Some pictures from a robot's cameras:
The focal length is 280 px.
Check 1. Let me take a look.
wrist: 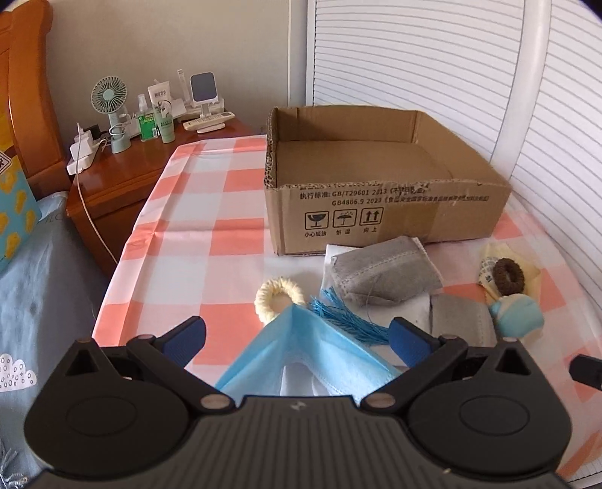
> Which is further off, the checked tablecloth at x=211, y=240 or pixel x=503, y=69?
Pixel x=503, y=69 lies farther out.
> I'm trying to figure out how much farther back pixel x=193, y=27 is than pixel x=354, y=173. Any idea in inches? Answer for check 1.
Just about 10.9 in.
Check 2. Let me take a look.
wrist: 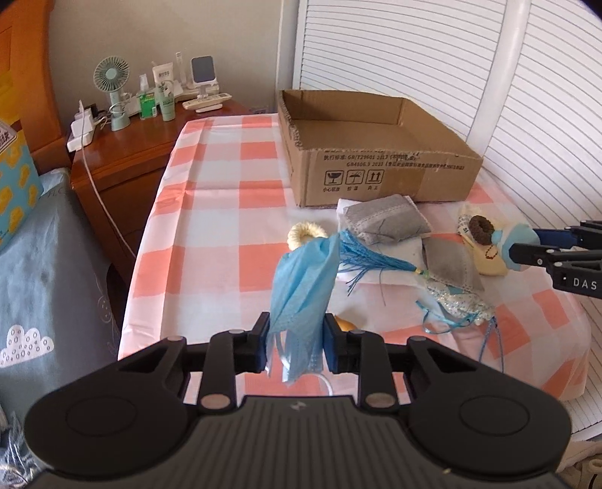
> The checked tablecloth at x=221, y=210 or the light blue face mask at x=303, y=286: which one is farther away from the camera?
That would be the checked tablecloth.
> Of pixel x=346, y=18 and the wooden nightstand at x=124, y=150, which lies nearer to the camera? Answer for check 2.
That would be the wooden nightstand at x=124, y=150.
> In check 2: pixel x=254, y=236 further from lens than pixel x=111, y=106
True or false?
false
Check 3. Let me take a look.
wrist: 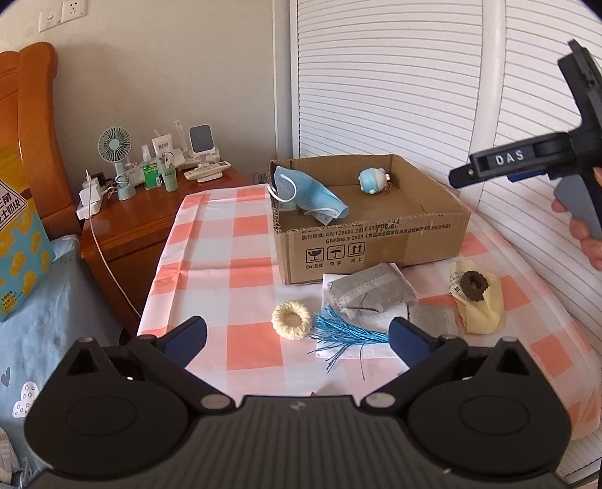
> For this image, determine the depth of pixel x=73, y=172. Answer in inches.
27.7 in from the camera.
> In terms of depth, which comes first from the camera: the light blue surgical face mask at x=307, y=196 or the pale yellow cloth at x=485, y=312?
The pale yellow cloth sits closer.
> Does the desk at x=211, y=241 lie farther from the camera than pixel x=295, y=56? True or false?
false
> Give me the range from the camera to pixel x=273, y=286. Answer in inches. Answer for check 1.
Roughly 9.1 in.
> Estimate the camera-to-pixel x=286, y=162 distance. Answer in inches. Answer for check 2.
The depth is 14.9 in.
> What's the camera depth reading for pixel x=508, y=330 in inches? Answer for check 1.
6.9 in or so.
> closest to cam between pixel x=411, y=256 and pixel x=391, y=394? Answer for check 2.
Closer: pixel x=391, y=394
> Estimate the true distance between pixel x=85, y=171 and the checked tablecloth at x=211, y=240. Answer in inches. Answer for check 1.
22.1 in
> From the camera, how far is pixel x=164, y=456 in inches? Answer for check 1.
Estimated at 1.5 in.
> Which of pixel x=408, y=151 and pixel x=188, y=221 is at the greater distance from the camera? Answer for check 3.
Pixel x=408, y=151, by depth.
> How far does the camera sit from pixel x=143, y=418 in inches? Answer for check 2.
It's about 1.9 in away.
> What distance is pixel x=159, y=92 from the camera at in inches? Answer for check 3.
It's roughly 29.8 in from the lens.
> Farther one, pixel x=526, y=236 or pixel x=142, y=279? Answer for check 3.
Pixel x=142, y=279 lies farther out.
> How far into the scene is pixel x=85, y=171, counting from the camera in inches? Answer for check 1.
Looks like 21.5 in.
